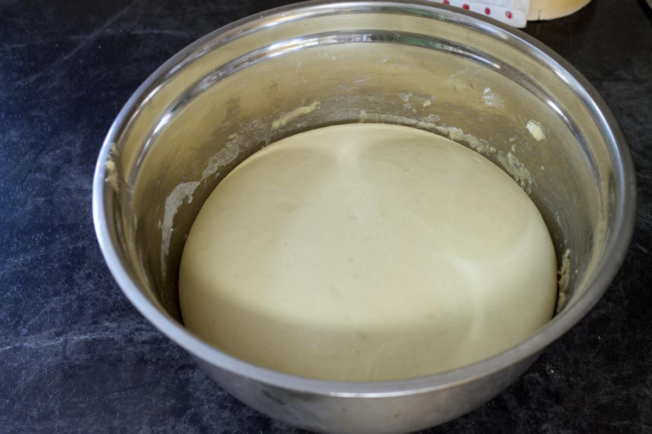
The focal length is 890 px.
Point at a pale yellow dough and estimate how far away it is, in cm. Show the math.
Location: (367, 257)
Endpoints: (182, 259), (552, 254)
Size in pixels = √((552 - 182)² + (259 - 254)²) = 370 px
Real size ≈ 21.5 cm
Depth = focal length × real size / size in pixels = 890 × 21.5 / 370 = 51.7 cm
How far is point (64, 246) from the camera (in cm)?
55.5
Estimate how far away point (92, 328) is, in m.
0.519
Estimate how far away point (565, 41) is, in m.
0.660
